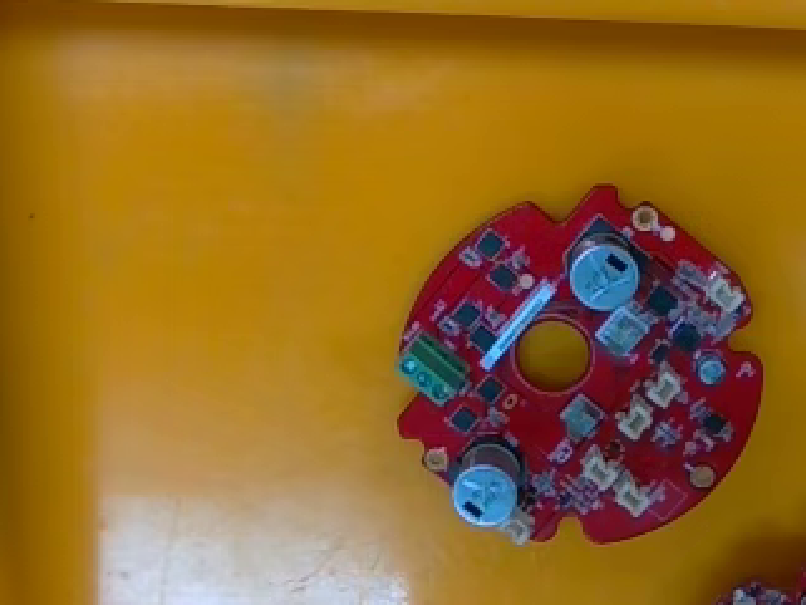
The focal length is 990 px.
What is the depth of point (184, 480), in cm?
27.0
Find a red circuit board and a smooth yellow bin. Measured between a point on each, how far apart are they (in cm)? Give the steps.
Red circuit board: pixel (641, 430), depth ≈ 24.7 cm
Smooth yellow bin: pixel (184, 136), depth ≈ 24.6 cm
Gap across the image ≈ 13.6 cm
Depth gap = 24.7 − 24.6 = 0.1 cm
Total distance = √(gap across the image² + depth gap²) = √(13.6² + 0.1²) = 13.6 cm
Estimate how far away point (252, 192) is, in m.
0.250
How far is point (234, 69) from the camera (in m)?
0.242
